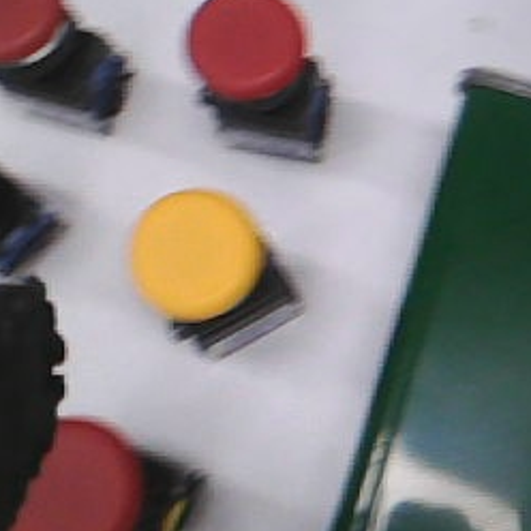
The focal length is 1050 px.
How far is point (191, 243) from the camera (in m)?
0.294
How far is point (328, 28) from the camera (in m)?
0.400
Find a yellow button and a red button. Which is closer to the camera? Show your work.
Yellow button: at (195, 245), depth ≈ 29.3 cm
Red button: at (5, 9), depth ≈ 32.4 cm
Compare the depths: 29.3 < 32.4
Answer: yellow button
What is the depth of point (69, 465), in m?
0.274
